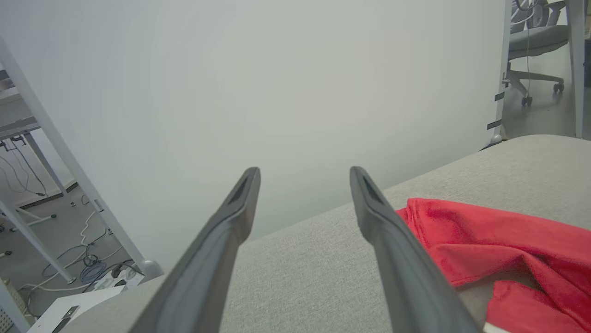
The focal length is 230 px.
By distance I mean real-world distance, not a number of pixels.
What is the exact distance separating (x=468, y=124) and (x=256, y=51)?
70.1 cm

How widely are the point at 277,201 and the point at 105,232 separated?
1.39 meters

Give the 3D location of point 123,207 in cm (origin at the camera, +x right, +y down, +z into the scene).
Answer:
(-43.5, 12.3, 56.2)

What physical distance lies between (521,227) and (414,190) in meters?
0.21

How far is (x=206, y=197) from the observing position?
60.1 centimetres

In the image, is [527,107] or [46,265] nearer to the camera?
[46,265]

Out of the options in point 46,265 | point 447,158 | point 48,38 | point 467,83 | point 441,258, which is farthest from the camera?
point 46,265

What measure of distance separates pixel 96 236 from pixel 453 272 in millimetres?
1881

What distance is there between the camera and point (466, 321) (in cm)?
4.7

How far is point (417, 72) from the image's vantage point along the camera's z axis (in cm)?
61.3

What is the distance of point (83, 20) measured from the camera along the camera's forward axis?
41.0 centimetres

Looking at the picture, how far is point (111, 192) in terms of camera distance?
1.776 ft

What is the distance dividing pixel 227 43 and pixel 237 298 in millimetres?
479

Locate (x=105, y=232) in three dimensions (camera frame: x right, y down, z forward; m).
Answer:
(-1.192, 0.461, 1.379)

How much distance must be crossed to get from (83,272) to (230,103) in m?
1.22

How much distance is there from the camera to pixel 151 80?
1.558 feet

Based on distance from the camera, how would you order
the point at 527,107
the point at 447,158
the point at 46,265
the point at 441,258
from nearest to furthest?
the point at 441,258, the point at 447,158, the point at 46,265, the point at 527,107

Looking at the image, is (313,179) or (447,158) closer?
(313,179)

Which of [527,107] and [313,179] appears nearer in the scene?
[313,179]

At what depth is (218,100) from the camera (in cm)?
52.1

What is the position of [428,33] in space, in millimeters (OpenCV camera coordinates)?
(353, -331, 579)

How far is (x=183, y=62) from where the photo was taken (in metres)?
0.48

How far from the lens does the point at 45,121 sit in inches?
17.98
